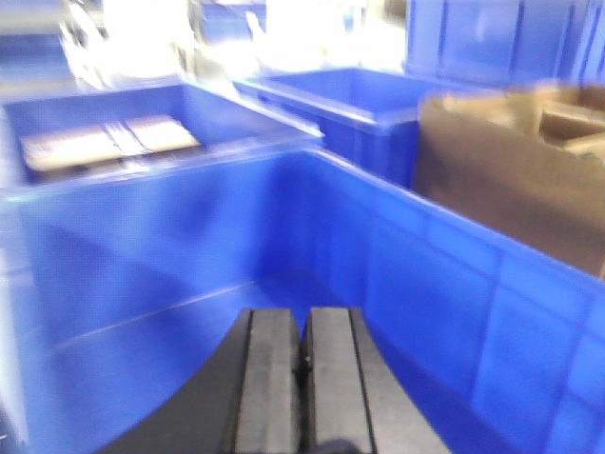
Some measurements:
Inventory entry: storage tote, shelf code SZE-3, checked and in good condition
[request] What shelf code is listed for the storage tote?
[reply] SZE-3
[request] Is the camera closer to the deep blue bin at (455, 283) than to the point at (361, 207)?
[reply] yes
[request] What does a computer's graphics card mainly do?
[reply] It produces the images that are shown on the screen.
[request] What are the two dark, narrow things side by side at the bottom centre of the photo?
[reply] They are the fingers of the gripper.
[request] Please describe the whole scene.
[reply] A gripper with two dark fingers points into an empty blue bin. More blue containers stand behind it, along with something brown that looks like cardboard on the right. The background is bright and blurry.
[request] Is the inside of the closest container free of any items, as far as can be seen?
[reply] Yes, it looks empty.
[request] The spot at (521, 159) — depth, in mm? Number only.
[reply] 510
